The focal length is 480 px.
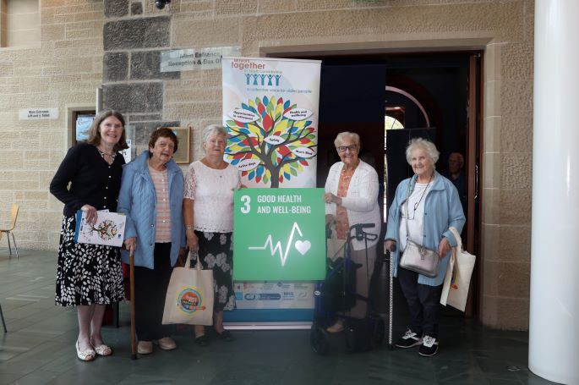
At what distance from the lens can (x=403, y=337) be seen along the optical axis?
3.29 m

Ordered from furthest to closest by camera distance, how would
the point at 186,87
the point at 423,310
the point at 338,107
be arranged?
the point at 338,107 > the point at 186,87 > the point at 423,310

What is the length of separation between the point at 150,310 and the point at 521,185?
2.84 metres

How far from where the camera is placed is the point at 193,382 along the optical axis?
264 centimetres

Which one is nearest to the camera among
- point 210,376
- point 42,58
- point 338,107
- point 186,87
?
point 210,376

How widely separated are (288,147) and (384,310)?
1671 mm

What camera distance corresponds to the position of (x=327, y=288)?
3111 millimetres

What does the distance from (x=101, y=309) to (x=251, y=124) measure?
5.30 ft

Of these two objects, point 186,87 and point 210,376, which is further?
point 186,87

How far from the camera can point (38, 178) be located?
7.61 m

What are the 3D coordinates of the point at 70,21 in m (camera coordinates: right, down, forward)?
(-3.37, -2.63, 7.37)

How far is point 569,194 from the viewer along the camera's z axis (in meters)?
2.60

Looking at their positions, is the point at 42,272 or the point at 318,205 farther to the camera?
the point at 42,272

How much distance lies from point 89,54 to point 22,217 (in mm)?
2813

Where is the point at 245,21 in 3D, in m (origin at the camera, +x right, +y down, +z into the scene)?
(-0.37, -1.44, 4.03)

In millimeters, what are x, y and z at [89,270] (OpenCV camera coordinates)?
(-1195, 464, 2855)

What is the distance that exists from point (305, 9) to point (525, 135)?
2.00 metres

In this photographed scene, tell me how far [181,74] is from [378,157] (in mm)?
2330

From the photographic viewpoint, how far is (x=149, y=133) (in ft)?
13.8

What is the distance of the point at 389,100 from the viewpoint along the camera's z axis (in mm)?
8172

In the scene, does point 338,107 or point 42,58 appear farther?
point 42,58

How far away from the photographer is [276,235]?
3230 mm

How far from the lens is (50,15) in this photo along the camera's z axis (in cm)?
746
